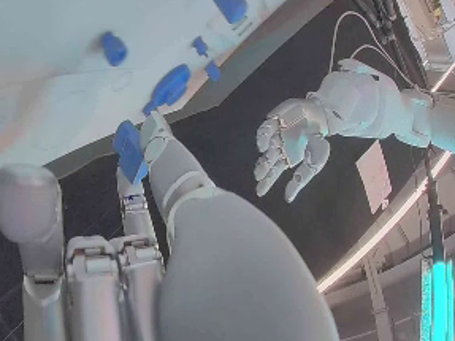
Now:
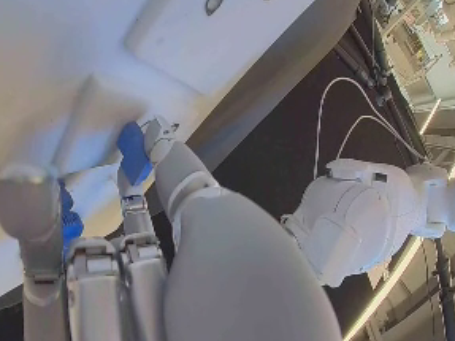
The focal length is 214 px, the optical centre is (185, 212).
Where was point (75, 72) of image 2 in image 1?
out of view
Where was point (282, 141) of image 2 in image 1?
[300, 62]
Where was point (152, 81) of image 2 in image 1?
out of view
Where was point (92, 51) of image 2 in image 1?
out of view
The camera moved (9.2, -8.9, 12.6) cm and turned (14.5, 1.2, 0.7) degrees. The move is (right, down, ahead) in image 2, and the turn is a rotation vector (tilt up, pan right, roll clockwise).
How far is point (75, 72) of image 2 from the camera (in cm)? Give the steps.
In image 1: out of view, so can't triangulate
Depth ≈ 7.6 cm
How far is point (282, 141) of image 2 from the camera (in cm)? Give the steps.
In image 1: (300, 62)
Lens distortion: too large to triangulate
Depth ≈ 58.9 cm
